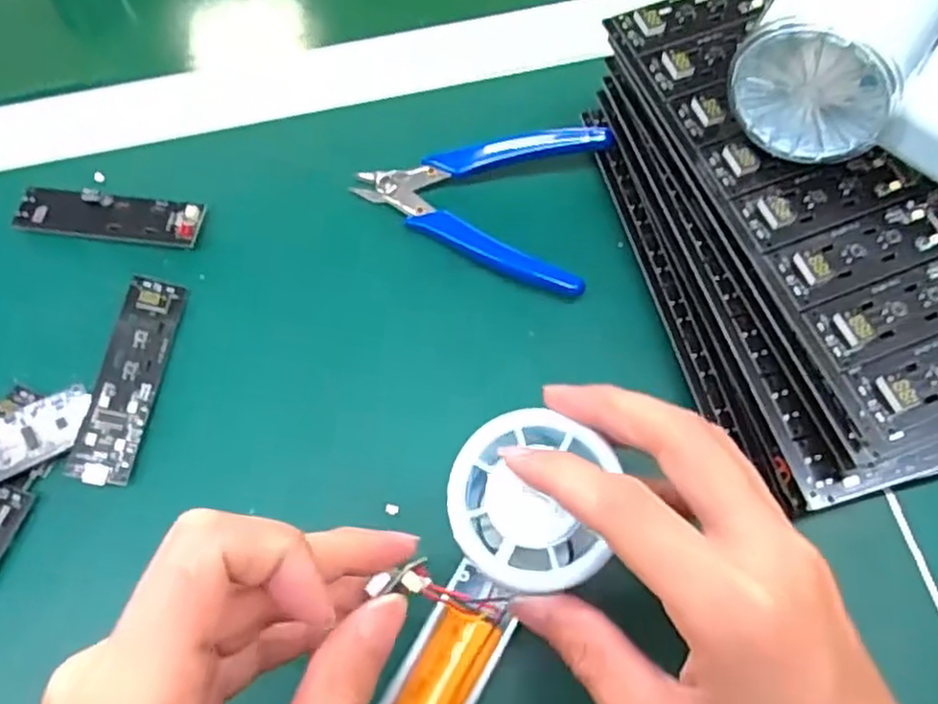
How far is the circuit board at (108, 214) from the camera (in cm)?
33.7
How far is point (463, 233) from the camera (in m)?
0.328
